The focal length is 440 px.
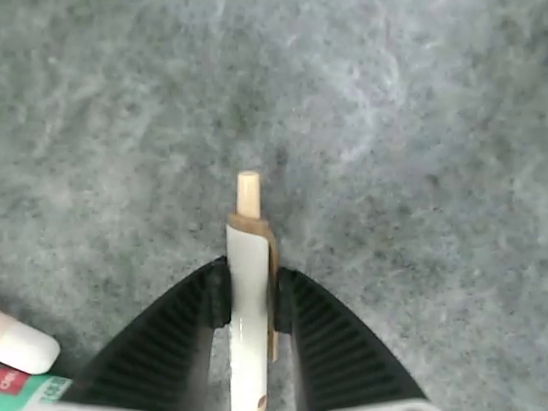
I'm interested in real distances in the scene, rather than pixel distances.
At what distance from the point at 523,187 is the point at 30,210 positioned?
140 millimetres

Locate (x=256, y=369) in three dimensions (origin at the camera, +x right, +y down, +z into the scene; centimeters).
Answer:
(-0.5, 4.7, 12.6)

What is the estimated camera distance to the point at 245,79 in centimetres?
11.6

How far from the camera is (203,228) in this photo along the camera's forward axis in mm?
127

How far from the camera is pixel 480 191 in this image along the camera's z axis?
126 millimetres

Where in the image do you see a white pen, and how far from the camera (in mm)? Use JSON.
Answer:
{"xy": [250, 249], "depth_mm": 120}

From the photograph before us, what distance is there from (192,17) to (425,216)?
0.274ft

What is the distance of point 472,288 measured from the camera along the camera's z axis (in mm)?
133

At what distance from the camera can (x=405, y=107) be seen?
119mm

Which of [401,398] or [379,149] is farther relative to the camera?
[379,149]

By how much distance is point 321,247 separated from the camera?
129 mm

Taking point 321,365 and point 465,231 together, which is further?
point 465,231

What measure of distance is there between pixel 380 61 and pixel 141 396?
9.7 cm

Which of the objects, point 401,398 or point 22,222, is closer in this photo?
point 401,398

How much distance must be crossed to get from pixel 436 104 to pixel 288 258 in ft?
0.197

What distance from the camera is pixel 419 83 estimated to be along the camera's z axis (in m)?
0.117

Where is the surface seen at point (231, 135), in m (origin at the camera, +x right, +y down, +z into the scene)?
(-0.012, -0.019, 0.120)

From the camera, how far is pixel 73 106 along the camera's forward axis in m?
0.117
